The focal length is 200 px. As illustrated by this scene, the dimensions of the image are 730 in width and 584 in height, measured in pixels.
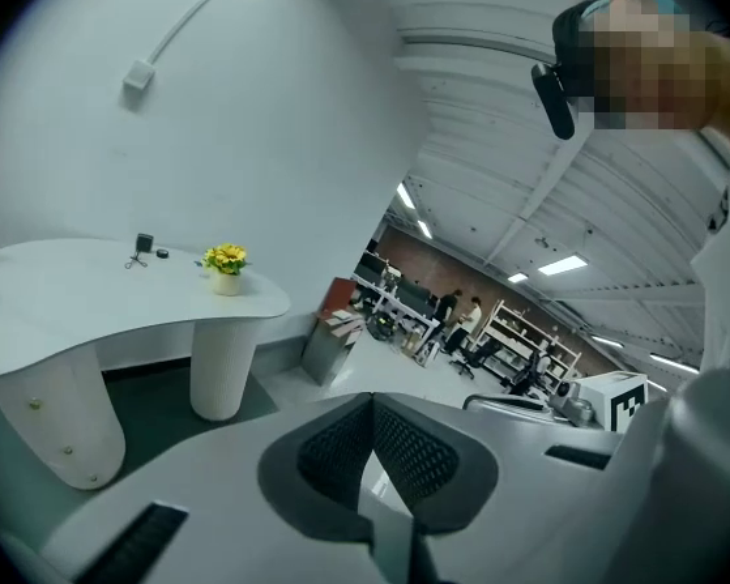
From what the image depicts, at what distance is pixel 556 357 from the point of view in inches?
164.72

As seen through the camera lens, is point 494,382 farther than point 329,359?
Yes

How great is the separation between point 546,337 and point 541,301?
1.12 meters

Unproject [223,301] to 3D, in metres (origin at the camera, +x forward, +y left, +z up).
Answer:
(0.578, 0.464, -0.028)

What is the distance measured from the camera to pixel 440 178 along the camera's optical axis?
8.840ft

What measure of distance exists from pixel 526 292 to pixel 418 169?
486.1 cm

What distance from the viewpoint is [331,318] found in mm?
1651

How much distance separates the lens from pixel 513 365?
4.73 m

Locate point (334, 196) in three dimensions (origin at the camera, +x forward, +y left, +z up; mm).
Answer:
(1284, 211, 658)

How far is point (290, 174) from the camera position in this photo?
942mm

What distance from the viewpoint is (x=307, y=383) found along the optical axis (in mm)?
1791

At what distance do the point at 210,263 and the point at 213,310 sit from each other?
0.17 metres

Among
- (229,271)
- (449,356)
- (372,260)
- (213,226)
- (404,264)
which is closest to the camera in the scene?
(229,271)

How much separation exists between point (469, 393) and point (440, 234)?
4210mm

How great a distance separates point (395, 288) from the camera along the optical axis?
3910 mm

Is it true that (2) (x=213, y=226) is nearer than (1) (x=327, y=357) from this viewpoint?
Yes

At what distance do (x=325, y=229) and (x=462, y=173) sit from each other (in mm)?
2098

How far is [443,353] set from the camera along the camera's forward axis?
4.66 meters

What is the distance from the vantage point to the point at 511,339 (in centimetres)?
485.7

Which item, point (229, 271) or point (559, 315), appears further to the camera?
point (559, 315)

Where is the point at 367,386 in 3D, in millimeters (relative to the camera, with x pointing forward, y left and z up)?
(2206, -23, -1119)

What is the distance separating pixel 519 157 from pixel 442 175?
134.6cm

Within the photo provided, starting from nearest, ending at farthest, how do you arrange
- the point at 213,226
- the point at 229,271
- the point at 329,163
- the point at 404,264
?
the point at 229,271, the point at 213,226, the point at 329,163, the point at 404,264
